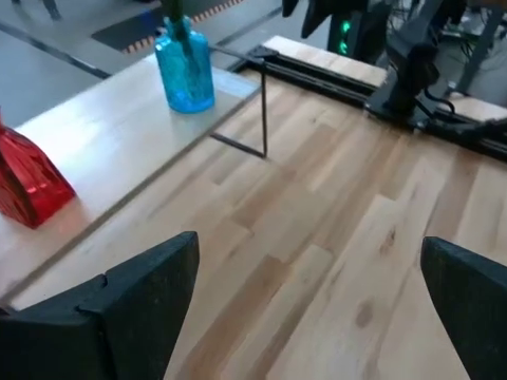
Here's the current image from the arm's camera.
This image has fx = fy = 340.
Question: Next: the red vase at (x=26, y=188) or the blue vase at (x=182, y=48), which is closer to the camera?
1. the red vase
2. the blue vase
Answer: 1

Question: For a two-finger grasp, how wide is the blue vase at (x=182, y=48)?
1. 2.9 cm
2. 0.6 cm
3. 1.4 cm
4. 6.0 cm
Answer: 4

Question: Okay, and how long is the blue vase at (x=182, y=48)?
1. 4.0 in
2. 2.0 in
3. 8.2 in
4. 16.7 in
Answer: 1

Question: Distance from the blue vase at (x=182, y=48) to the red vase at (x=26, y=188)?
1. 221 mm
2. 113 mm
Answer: 1

